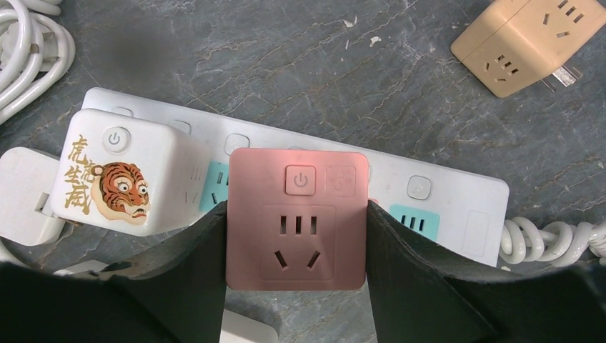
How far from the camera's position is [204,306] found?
10.0 cm

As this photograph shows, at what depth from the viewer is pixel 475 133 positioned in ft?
0.783

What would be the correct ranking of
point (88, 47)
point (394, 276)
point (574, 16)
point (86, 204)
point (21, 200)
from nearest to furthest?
1. point (394, 276)
2. point (86, 204)
3. point (574, 16)
4. point (21, 200)
5. point (88, 47)

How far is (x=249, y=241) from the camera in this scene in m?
0.126

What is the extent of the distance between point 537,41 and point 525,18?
0.052 feet

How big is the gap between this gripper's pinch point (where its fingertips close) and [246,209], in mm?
31

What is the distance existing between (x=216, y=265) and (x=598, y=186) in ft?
0.940

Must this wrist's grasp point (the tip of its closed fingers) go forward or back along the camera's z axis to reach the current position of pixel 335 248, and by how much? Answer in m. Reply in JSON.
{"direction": "back", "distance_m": 0.021}

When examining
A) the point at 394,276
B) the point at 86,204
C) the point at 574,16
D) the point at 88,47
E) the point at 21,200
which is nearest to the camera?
the point at 394,276

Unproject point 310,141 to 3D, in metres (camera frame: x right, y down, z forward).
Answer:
(0.006, -0.021, 0.209)

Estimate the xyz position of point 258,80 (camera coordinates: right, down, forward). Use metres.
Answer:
(-0.034, -0.073, 0.243)

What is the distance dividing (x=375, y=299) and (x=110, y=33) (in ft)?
0.905

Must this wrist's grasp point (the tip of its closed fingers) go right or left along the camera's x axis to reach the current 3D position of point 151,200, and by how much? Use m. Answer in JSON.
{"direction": "left", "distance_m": 0.071}

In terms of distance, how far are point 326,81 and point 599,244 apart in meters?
0.228

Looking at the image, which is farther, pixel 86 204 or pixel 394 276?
pixel 86 204

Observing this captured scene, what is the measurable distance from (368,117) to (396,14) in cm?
8.8

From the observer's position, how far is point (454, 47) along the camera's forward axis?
23.4 centimetres

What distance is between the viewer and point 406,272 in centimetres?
8.4

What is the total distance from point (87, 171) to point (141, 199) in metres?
0.030

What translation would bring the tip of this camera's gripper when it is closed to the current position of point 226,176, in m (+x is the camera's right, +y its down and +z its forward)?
(-0.049, -0.015, 0.058)

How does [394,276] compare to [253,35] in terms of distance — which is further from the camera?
[253,35]

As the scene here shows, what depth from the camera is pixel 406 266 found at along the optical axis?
0.084m

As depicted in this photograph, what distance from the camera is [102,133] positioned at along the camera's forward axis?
0.490 feet

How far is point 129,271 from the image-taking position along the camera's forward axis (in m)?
0.070

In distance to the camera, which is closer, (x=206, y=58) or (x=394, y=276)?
(x=394, y=276)

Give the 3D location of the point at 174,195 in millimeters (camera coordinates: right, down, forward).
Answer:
(-66, 12, 160)

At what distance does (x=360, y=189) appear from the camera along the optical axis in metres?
0.132
